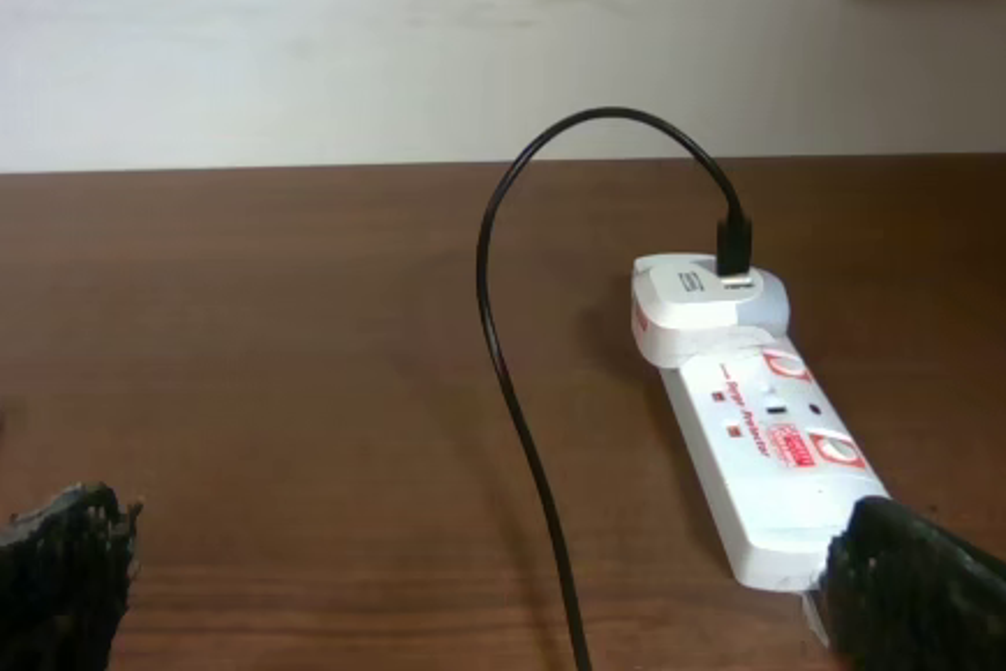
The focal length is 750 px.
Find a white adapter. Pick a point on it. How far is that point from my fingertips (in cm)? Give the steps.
Where the fingertips would meet: at (486, 528), depth ≈ 9.5 cm
White adapter: at (785, 473), depth ≈ 29.5 cm
Forward = object depth - fingertip depth = 29.5 - 9.5 = 20.0 cm
Right of the fingertips ≈ 11.7 cm
Down from the fingertips ≈ 5.2 cm
Distance = √(forward² + right² + down²) = √(20.0² + 11.7² + 5.2²) = 23.7 cm
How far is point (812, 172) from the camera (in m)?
0.604
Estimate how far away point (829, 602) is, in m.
0.269
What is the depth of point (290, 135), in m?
0.602
